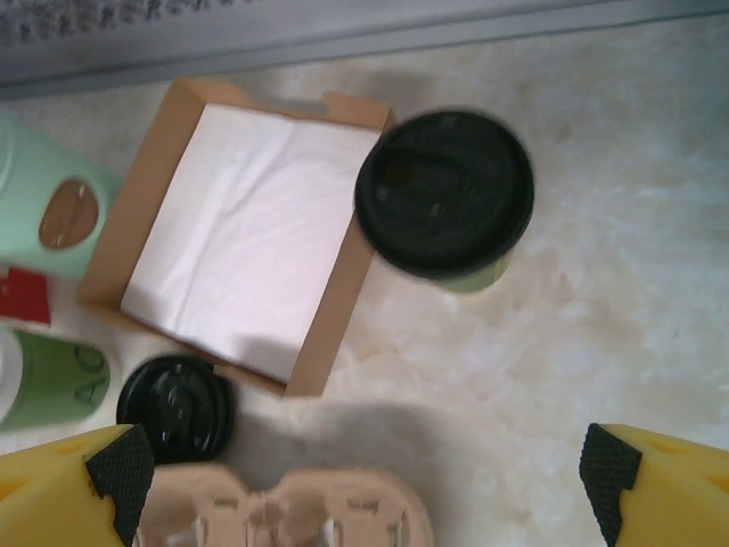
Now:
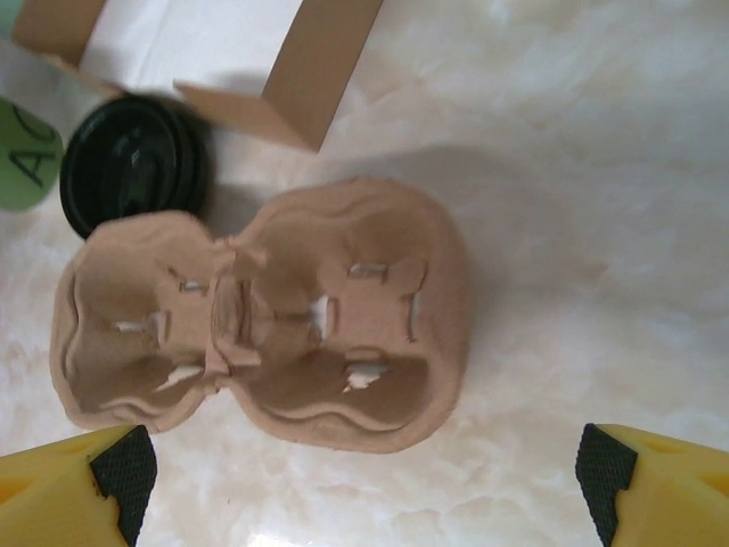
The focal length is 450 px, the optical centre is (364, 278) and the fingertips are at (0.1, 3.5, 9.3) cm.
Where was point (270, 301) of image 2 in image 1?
[292, 534]
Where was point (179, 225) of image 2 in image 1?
[220, 476]
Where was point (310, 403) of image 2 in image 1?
out of view
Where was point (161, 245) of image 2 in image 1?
[205, 489]
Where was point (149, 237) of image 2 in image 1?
[196, 482]
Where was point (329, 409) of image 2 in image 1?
out of view
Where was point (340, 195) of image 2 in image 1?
[344, 477]
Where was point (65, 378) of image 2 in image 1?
out of view
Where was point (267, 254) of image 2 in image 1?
[289, 504]
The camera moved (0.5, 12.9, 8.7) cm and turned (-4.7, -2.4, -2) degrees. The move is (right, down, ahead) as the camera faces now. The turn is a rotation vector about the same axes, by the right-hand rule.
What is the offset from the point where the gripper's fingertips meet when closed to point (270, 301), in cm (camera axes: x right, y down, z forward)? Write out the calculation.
Match in image 1: (292, 534)
Lens distortion: small
Corrected for the turn = (292, 534) rotated by (4.7, 2.4, 2) degrees = (306, 484)
Disparity in y = 484 - 301 = 183 px
Pixels from centre = 484 - 278 = 206 px
Depth = (focal length · move down - pixels from centre · move ahead) / disparity = (450 · 12.9 - 206 · 8.7) / 183 = (5805 - 1792.2) / 183 = 4012.8 / 183 = 21.9 cm
Right of the camera = (x - centre x) · depth / focal length = (270 - 364) · 21.9 / 450 = -4.6 cm
Down from the camera = (y - centre y) · depth / focal length = (301 - 278) · 21.9 / 450 = 1.1 cm
From the fingertips = (right, down, depth) - fingertips = (-4.6, 1.1, 21.9) - (0.1, 3.5, 9.3) = (-4.7, -2.4, 12.6) cm
Between the fingers? no
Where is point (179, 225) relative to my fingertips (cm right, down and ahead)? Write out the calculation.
Match in image 1: (220, 476)
Lens distortion: small
Corrected for the turn = (220, 476) rotated by (4.7, 2.4, 2) degrees = (239, 427)
Disparity in y = 427 - 225 = 202 px
Pixels from centre = 427 - 278 = 149 px
Depth = (focal length · move down - pixels from centre · move ahead) / disparity = (450 · 12.9 - 149 · 8.7) / 202 = (5805 - 1296.3) / 202 = 4508.7 / 202 = 22.3 cm
Right of the camera ≈ -9.3 cm
Down from the camera ≈ -2.7 cm
From the fingertips = (right, down, depth) - fingertips = (-9.3, -2.7, 22.3) - (0.1, 3.5, 9.3) = (-9.4, -6.2, 13.0) cm
Between the fingers? no
